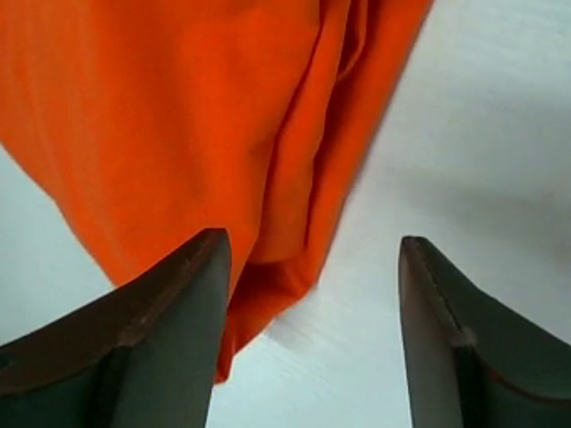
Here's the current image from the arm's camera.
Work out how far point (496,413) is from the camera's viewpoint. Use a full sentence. Point (496,413) appears at a camera distance of 6.1 cm.
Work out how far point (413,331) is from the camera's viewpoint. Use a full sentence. Point (413,331) appears at a camera distance of 12.1 cm.
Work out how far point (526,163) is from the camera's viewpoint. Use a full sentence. Point (526,163) appears at a camera distance of 18.3 cm.
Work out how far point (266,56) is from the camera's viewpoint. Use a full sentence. Point (266,56) appears at a camera distance of 18.0 cm.
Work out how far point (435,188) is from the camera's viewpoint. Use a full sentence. Point (435,188) appears at a camera distance of 20.7 cm.
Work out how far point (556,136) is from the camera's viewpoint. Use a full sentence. Point (556,136) appears at a camera distance of 17.4 cm.
